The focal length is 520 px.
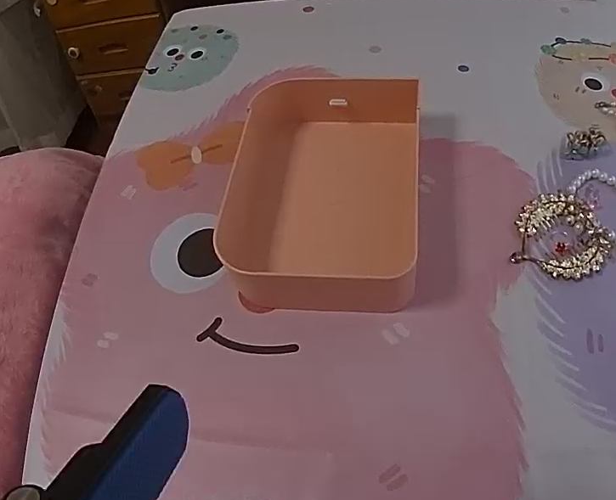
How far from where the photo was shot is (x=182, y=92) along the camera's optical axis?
50.1cm

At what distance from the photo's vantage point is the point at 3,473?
49.1 cm

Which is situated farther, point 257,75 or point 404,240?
point 257,75

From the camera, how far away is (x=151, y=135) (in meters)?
0.47

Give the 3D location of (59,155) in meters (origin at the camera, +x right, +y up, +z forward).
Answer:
(-0.381, 0.135, 0.716)

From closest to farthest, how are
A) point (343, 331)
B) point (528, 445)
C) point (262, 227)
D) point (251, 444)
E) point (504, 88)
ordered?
point (528, 445)
point (251, 444)
point (343, 331)
point (262, 227)
point (504, 88)

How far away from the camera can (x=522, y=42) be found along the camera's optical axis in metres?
0.48

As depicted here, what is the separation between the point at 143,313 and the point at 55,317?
0.08m

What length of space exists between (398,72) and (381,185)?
0.476 feet

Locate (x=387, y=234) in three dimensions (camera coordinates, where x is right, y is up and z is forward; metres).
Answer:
(0.057, 0.011, 0.369)

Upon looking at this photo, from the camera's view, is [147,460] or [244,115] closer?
[147,460]

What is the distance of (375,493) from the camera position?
0.913 feet

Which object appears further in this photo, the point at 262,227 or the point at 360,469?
the point at 262,227

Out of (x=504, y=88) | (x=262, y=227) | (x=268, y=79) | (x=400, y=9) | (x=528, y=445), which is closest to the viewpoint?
(x=528, y=445)

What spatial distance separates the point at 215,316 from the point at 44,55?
51.33 inches

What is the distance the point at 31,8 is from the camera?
46.44 inches

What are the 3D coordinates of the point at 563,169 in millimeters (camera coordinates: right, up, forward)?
(205, 65, 381)

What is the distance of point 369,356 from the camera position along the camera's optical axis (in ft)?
1.07

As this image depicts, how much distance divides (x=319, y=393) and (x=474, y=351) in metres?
0.10

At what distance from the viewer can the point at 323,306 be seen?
343 millimetres

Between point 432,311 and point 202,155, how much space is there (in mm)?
240

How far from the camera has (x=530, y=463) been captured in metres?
0.27

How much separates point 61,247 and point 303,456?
0.51 metres
